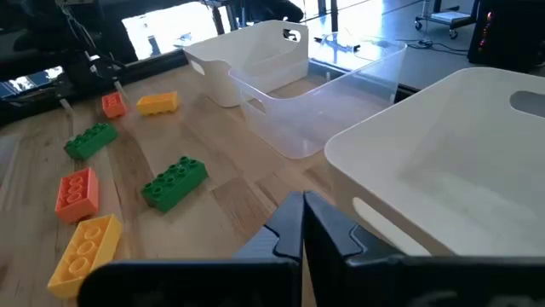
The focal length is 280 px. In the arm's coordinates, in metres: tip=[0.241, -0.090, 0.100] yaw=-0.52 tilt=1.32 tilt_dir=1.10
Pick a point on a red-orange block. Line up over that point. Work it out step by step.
Red-orange block: at (77, 205)
Going straight down, the gripper lands: below the picture
Gap right in the picture ≈ -0.232 m
Gap up in the picture ≈ 0.118 m
Picture right, in the arm's axes = (cos(yaw), sin(yaw)) = (cos(-0.52), sin(-0.52)) = (0.868, -0.497)
Picture up, in the arm's axes = (-sin(yaw), cos(yaw)) = (0.497, 0.868)
Move = gap right × picture right + gap up × picture up = -0.232 × (0.868, -0.497) + 0.118 × (0.497, 0.868) = (-0.143, 0.218) m
Goal = tip + move = (0.241, -0.090) + (-0.143, 0.218) = (0.098, 0.128) m
Distance to move = √((-0.143)² + 0.218²) = 0.261 m
Lined up before the move (within 0.02 m)? 0.261 ≥ 0.02, so no
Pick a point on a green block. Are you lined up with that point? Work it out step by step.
Green block: at (174, 182)
Going straight down, the gripper lands: below the picture
Gap right in the picture ≈ -0.134 m
Gap up in the picture ≈ 0.139 m
Picture right, in the arm's axes = (cos(yaw), sin(yaw)) = (cos(-0.52), sin(-0.52)) = (0.868, -0.497)
Picture up, in the arm's axes = (-sin(yaw), cos(yaw)) = (0.497, 0.868)
Move = gap right × picture right + gap up × picture up = -0.134 × (0.868, -0.497) + 0.139 × (0.497, 0.868) = (-0.047, 0.187) m
Goal = tip + move = (0.241, -0.090) + (-0.047, 0.187) = (0.194, 0.097) m
Distance to move = √((-0.047)² + 0.187²) = 0.193 m
Lined up (within 0.02 m)? 0.193 ≥ 0.02, so no
